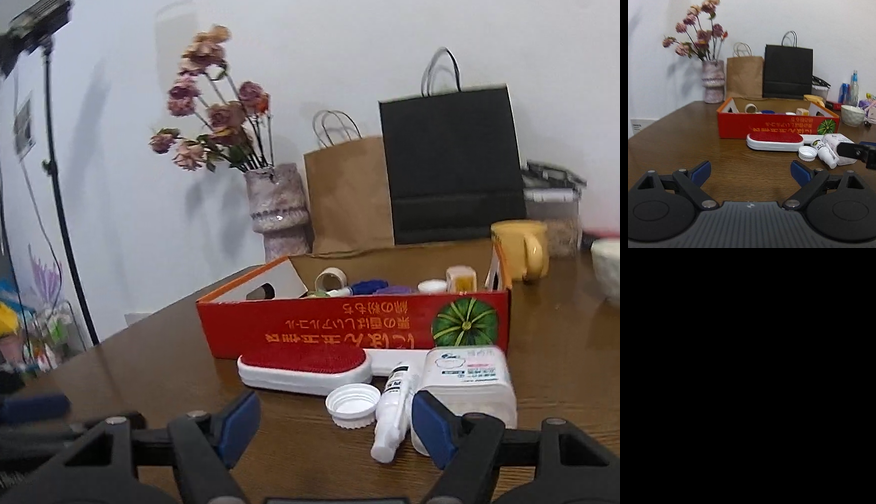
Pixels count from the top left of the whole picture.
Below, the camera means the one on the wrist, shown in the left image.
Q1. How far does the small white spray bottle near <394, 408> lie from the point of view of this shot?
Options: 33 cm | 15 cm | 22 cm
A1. 22 cm

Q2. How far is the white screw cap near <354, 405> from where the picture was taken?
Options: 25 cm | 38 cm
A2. 25 cm

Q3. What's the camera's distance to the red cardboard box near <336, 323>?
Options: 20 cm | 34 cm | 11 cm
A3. 34 cm

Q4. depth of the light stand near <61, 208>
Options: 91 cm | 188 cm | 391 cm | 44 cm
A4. 91 cm

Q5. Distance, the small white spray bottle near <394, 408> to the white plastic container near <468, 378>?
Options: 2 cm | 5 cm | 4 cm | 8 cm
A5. 5 cm

